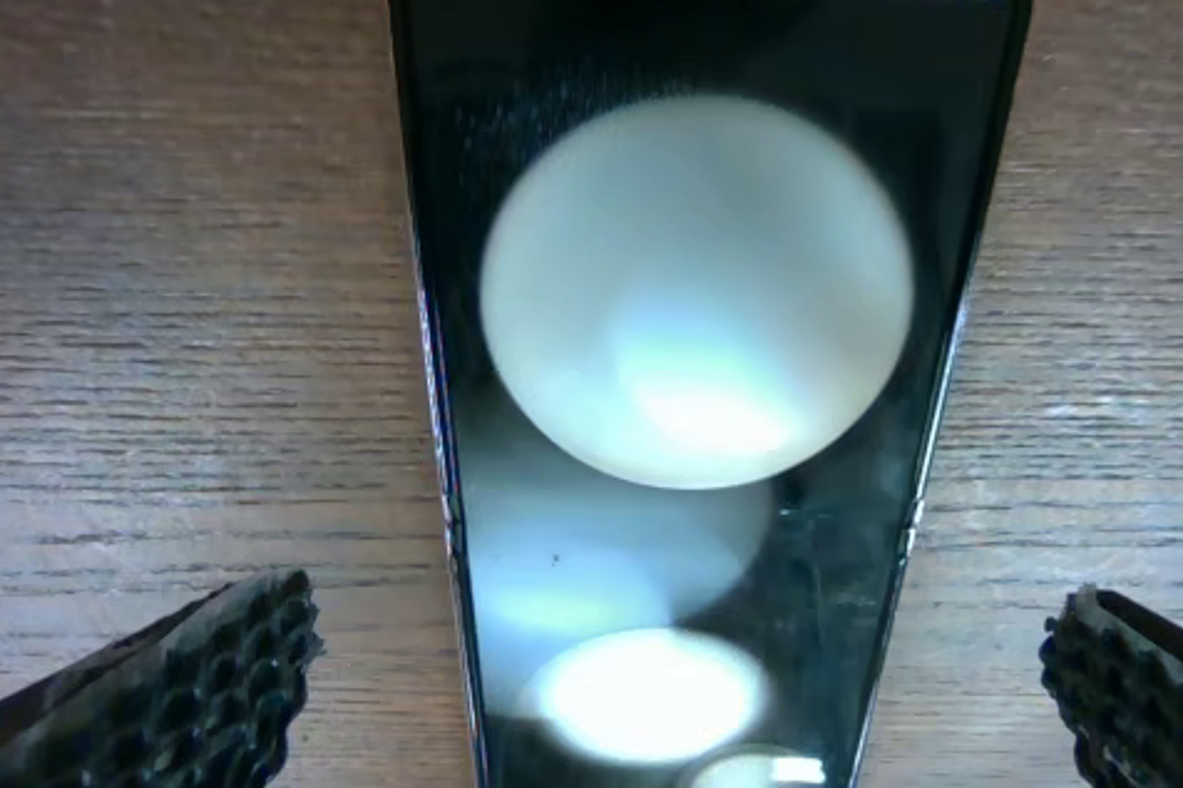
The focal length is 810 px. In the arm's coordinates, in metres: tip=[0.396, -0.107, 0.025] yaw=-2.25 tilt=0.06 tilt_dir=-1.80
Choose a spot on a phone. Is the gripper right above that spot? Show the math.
Phone: pixel (707, 75)
Going straight down, the gripper lands at: (685, 497)
Offset right in the picture ≈ 0.003 m
Offset up in the picture ≈ 0.060 m
Picture right, in the arm's axes = (cos(yaw), sin(yaw)) = (cos(-2.25), sin(-2.25)) = (-0.628, -0.778)
Picture up, in the arm's axes = (-sin(yaw), cos(yaw)) = (0.778, -0.628)
Move = offset right × picture right + offset up × picture up = 0.003 × (-0.628, -0.778) + 0.060 × (0.778, -0.628) = (0.045, -0.040) m
New position = tip + move = (0.396, -0.107) + (0.045, -0.040) = (0.441, -0.147) m
Distance to move = √(0.045² + (-0.040)²) = 0.060 m
Lined up (within 0.02 m)? 0.060 ≥ 0.02, so no
